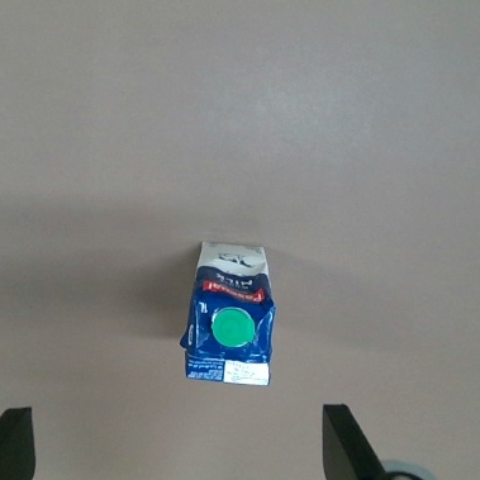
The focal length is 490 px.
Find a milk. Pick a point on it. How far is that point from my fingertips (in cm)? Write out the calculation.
Where the fingertips would meet: pixel (178, 413), depth: about 16.4 cm
Milk: pixel (231, 328), depth: about 39.9 cm
Ahead = object depth - fingertip depth = 39.9 - 16.4 = 23.5 cm
Right of the fingertips: about 2.8 cm
Down from the fingertips: about 1.6 cm
Total distance = sqrt(ahead^2 + right^2 + down^2) = sqrt(23.5^2 + 2.8^2 + 1.6^2) = 23.7 cm
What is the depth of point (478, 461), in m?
0.641
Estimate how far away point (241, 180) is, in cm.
58.3
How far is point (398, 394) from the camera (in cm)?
62.6
